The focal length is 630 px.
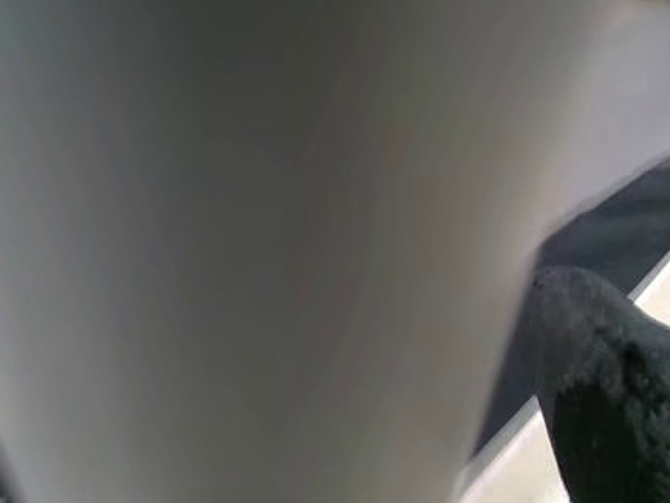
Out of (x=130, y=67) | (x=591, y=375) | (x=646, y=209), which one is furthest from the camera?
(x=646, y=209)

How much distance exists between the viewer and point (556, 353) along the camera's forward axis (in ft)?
0.281

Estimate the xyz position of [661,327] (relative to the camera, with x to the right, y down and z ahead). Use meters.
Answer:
(0.039, 0.009, 0.077)

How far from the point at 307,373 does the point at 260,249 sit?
13 mm

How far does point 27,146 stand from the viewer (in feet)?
0.155

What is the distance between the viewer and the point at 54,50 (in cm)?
4.4

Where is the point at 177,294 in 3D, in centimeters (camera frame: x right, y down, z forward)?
(-1.3, 0.4, 5.1)

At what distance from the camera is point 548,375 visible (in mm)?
88

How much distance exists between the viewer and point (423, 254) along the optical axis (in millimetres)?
55

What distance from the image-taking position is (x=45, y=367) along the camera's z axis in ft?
0.181

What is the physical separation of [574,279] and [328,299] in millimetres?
48

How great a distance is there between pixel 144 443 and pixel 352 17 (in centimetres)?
4.2

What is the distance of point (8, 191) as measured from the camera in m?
0.050

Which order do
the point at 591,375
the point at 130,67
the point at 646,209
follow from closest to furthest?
the point at 130,67, the point at 591,375, the point at 646,209

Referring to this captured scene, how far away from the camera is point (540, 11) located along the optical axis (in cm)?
6.0

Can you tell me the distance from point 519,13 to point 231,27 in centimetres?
2.6

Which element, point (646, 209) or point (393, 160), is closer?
point (393, 160)

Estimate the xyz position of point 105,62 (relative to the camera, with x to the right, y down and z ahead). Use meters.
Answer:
(-0.017, -0.014, 0.044)

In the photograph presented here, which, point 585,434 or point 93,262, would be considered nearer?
point 93,262

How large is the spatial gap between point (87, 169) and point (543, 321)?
6.6 cm

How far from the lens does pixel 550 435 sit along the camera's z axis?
0.289ft

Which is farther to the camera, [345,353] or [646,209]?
[646,209]
